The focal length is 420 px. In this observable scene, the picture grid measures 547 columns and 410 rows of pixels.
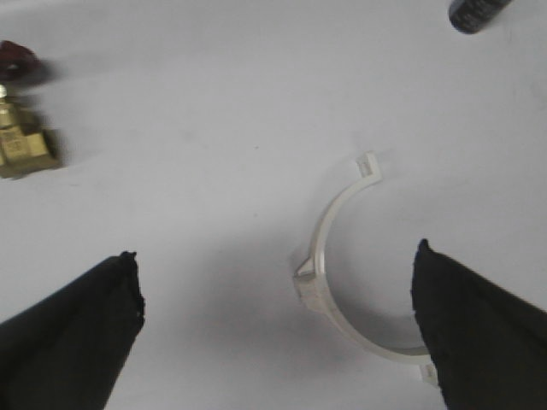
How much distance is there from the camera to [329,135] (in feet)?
0.972

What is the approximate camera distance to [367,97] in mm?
305

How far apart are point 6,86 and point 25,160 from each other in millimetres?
45

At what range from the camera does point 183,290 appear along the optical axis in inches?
10.49

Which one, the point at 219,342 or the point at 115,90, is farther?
the point at 115,90

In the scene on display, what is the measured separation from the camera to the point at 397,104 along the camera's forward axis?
307 mm

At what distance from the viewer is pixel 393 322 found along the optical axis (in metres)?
0.277

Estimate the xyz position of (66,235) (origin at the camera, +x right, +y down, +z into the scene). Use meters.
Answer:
(-0.130, 0.031, 0.265)

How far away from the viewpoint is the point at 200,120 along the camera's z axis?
11.33 inches

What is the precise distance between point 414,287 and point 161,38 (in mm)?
252

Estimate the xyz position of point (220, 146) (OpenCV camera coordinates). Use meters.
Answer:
(-0.037, -0.027, 0.286)

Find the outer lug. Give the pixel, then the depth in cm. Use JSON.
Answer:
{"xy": [308, 283], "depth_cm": 26.0}

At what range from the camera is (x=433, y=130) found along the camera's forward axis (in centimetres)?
30.6

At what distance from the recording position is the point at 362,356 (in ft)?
0.890

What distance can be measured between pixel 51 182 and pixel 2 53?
8.0 centimetres

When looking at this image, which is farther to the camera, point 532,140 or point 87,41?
point 532,140

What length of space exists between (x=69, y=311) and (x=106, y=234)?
202 millimetres

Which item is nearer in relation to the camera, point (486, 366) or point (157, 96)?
point (486, 366)
